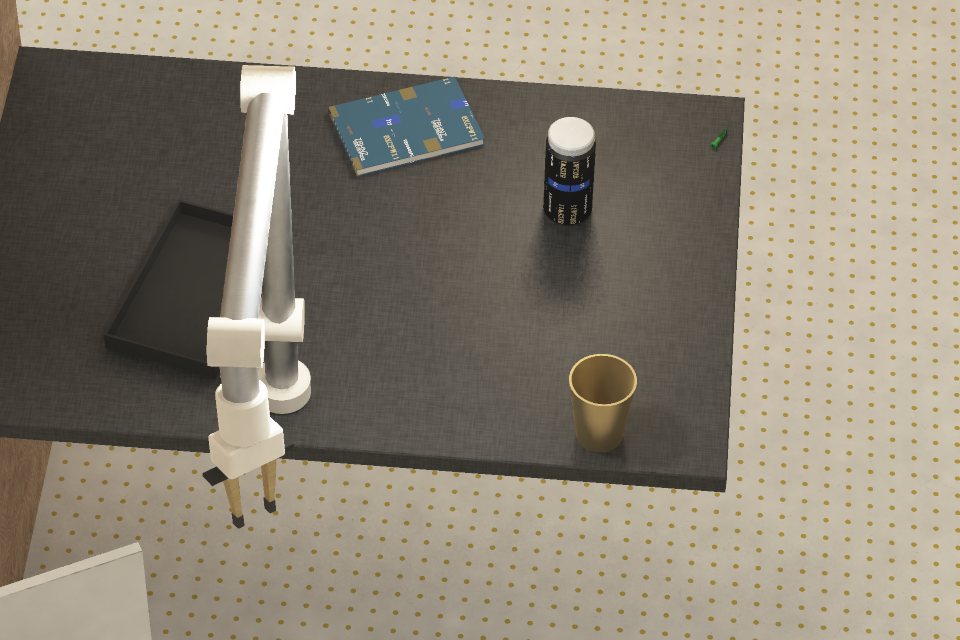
Work out how far the cup located at (601, 400) is from the book located at (406, 126). Answer: 0.56 m
How much is the distance from the jar located at (569, 171) to the spot at pixel (18, 45)? Answer: 0.83 m
How far into the scene is the spot at pixel (939, 113), counting from the camera? Answer: 5.66 m
Please give distance of the spot at pixel (596, 447) from the spot at pixel (179, 590). Answer: 1.03 m
Depth estimate for the book located at (406, 126), please. Answer: 4.55 m
Tell which is farther away: the spot at pixel (179, 590) or the cup located at (601, 400). Answer: the spot at pixel (179, 590)
